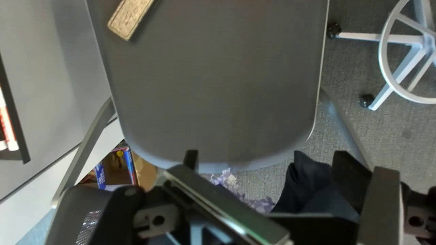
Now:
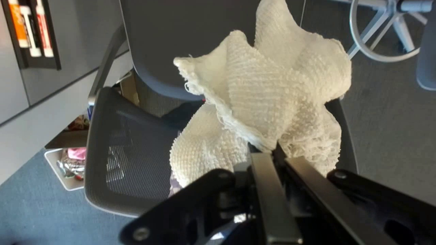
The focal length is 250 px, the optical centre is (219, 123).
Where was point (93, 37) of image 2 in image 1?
[92, 101]
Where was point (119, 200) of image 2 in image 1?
out of view
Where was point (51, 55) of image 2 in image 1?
[16, 148]
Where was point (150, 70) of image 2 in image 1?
[143, 144]
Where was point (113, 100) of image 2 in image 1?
[81, 203]
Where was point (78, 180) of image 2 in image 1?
hidden
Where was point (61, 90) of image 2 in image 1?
[46, 170]
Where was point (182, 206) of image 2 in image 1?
on the gripper
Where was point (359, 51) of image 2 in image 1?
[393, 92]
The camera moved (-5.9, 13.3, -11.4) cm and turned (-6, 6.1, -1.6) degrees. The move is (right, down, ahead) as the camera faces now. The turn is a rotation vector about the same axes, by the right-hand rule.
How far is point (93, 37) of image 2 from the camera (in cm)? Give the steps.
In image 1: (92, 101)
Lens distortion: small
Corrected for the turn = (92, 101) rotated by (6, -6.1, 1.6) degrees = (55, 68)
Disparity in x = 55 − 93 = -38 px
Pixels from centre = 55 − 219 = -164 px
Depth = (focal length × move right − pixels from centre × move ahead) / disparity = (250 × (-5.9) − (-164) × (-11.4)) / (-38) = (-1475 − 1869.6) / (-38) = -3344.6 / (-38) = 88.0 cm
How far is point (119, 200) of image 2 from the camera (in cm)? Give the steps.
In image 1: out of view, so can't triangulate
Estimated depth ≈ 39.7 cm
